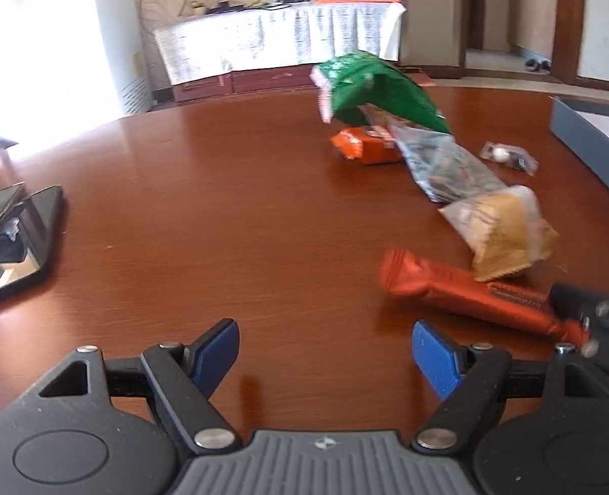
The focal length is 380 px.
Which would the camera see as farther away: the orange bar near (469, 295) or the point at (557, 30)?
The point at (557, 30).
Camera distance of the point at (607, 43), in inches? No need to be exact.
75 inches.
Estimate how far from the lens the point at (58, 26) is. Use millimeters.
1355 millimeters.
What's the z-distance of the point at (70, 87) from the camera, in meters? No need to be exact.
1.59 meters.
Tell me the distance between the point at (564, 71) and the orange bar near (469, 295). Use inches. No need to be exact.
122 inches.
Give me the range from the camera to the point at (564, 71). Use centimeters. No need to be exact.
217 centimeters.
